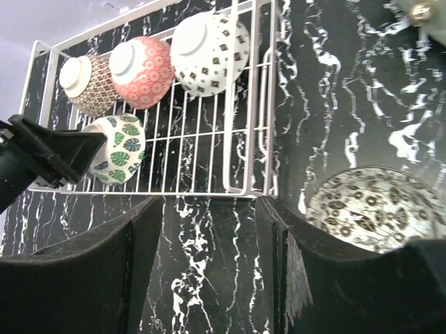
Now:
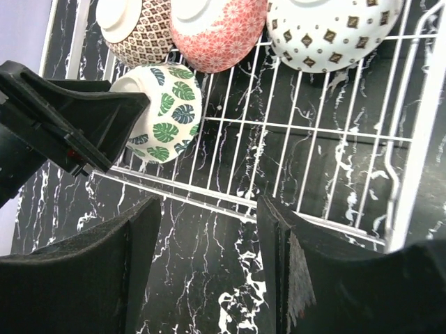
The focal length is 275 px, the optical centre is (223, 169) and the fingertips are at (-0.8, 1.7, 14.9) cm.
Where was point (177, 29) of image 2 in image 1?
[115, 81]
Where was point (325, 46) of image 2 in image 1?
[205, 77]
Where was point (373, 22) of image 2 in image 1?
[229, 59]
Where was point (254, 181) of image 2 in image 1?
[187, 183]
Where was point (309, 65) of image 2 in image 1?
[202, 91]
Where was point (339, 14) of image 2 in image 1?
[206, 57]
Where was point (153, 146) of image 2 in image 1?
[113, 170]
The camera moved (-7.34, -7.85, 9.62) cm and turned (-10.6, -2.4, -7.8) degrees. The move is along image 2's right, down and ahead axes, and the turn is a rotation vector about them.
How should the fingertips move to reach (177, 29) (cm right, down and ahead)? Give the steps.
Match in image 1: (115, 81)
Lens distortion: small
Without the rotation = (115, 81) rotated by (10.6, 2.4, 7.8) degrees = (137, 8)
Shift in x = 137 - 177 = -40 px
Pixels from centre = 137 - 223 = -86 px
Depth = (focal length · move right - pixels from centre · move ahead) / shift = (275 · (-7.34) - (-86) · 9.62) / (-40) = (-2018.5 - (-827.32)) / (-40) = -1191.18 / (-40) = 29.8 cm
Right of the camera ≈ -5.1 cm
Down from the camera ≈ -15.3 cm
Offset = (right, down, depth) - fingertips = (-5.1, -15.3, 29.8) - (-0.8, 1.7, 14.9) = (-4.3, -17.0, 14.9) cm
Between the fingers? no
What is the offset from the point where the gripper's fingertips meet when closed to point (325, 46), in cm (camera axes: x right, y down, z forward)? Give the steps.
Match in image 1: (205, 77)
Lens distortion: small
Without the rotation = (205, 77) rotated by (10.6, 2.4, 7.8) degrees = (233, 15)
Shift in x = 233 - 325 = -92 px
Pixels from centre = 233 - 223 = 10 px
Depth = (focal length · move right - pixels from centre · move ahead) / shift = (275 · (-7.34) - 10 · 9.62) / (-92) = (-2018.5 - 96.2) / (-92) = -2114.7 / (-92) = 23.0 cm
Right of the camera = (x - centre x) · depth / focal length = (325 - 223) · 23.0 / 275 = 8.5 cm
Down from the camera = (y - centre y) · depth / focal length = (46 - 169) · 23.0 / 275 = -10.3 cm
Offset = (right, down, depth) - fingertips = (8.5, -10.3, 23.0) - (-0.8, 1.7, 14.9) = (9.3, -12.0, 8.1) cm
Between the fingers? no
